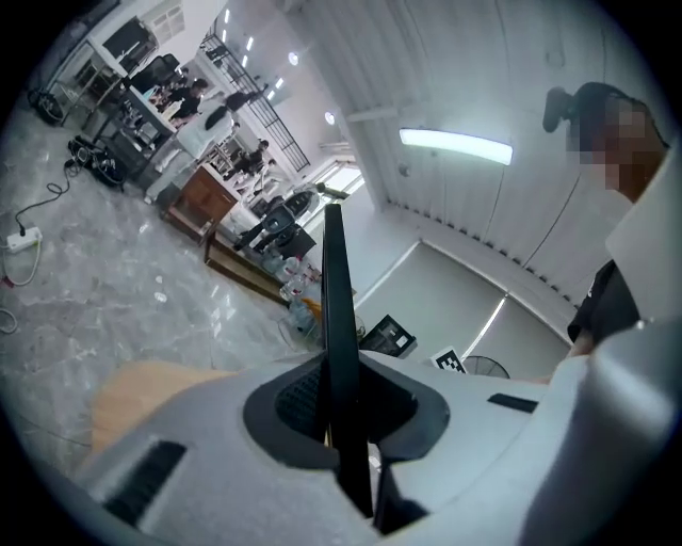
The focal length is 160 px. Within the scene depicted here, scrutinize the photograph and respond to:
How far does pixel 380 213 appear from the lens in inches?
132.27

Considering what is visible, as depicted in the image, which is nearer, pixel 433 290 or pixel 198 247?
pixel 198 247

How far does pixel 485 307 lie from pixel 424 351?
111.0 centimetres

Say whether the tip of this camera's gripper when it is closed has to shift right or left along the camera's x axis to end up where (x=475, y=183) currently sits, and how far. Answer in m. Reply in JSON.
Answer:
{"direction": "right", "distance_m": 1.615}

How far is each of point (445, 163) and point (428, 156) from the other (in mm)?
254

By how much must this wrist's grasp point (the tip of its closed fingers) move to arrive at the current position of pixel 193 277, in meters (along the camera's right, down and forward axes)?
(-1.352, 0.015, 1.066)

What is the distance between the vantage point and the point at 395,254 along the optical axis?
2.755 meters

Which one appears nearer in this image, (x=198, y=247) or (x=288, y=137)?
(x=198, y=247)

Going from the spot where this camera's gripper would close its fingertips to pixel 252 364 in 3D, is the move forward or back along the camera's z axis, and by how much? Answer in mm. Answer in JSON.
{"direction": "forward", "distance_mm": 960}

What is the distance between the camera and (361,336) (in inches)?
94.05

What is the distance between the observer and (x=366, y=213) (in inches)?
141.41

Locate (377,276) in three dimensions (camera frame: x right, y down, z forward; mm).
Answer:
(650, 109, 2701)

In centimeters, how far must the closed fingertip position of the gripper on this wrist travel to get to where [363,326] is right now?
259.2

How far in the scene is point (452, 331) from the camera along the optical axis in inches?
76.07

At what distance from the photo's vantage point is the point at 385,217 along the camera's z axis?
327.3 centimetres

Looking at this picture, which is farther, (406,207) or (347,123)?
(406,207)

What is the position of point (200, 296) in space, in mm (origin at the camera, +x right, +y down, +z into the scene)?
(-1181, 227, 1109)

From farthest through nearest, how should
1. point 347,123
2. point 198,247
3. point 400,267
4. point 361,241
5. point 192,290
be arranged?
point 361,241
point 400,267
point 347,123
point 198,247
point 192,290

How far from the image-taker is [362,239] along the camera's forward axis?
325.5 cm

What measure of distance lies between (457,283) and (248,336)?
2862 millimetres

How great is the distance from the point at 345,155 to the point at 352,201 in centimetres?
384.4

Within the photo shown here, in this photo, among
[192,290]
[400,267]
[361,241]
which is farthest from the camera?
[361,241]

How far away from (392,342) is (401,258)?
5.670 feet

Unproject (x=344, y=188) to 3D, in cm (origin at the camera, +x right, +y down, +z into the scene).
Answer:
(17.1, -281.4, 514.5)

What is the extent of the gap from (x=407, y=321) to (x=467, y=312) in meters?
0.904

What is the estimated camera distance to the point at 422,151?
1701mm

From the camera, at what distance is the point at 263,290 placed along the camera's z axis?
2.155 m
